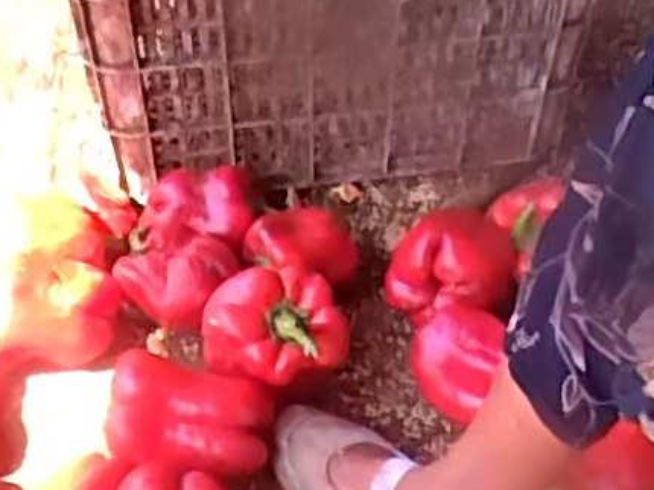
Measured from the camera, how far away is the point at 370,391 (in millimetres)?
863

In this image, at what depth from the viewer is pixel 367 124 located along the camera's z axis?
3.448ft

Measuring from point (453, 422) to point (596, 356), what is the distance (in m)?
0.304

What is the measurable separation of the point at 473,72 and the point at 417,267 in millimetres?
237

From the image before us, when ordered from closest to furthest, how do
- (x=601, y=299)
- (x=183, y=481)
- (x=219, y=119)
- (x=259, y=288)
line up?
1. (x=601, y=299)
2. (x=183, y=481)
3. (x=259, y=288)
4. (x=219, y=119)

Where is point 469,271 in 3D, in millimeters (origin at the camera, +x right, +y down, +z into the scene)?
(134, 26, 890)

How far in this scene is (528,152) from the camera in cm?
108.4

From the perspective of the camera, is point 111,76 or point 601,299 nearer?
point 601,299

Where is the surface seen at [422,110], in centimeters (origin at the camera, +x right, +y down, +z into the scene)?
(10.4, -14.7, 104.0)

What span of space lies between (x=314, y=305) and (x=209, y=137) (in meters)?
0.270

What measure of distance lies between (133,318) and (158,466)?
0.761 feet

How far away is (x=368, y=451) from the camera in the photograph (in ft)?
2.466

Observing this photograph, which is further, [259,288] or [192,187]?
[192,187]

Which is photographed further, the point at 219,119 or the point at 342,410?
the point at 219,119

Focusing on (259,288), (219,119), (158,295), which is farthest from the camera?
(219,119)

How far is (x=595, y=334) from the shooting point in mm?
537

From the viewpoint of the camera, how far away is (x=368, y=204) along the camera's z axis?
3.413 feet

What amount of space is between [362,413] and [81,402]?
25.4cm

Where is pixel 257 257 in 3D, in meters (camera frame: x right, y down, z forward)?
(-0.065, 0.013, 0.890)

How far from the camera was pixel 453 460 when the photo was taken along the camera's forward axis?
0.639 m

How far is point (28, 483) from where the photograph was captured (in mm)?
809

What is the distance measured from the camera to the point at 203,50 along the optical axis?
897mm

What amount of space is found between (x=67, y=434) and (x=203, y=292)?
0.566ft
